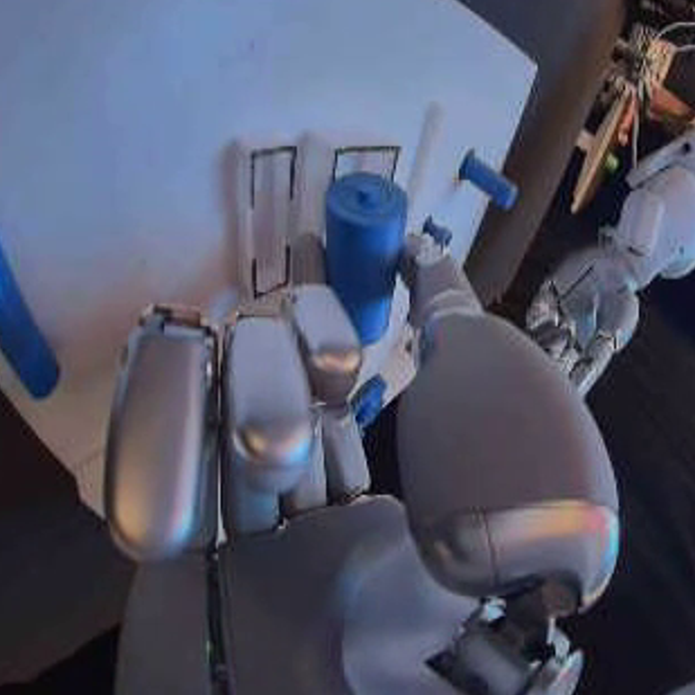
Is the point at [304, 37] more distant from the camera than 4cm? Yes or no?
yes

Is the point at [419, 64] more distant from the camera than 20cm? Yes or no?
no

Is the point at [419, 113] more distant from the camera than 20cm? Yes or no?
no

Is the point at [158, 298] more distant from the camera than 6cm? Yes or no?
yes

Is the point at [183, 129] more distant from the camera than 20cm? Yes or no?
no

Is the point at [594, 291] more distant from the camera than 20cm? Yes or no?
yes

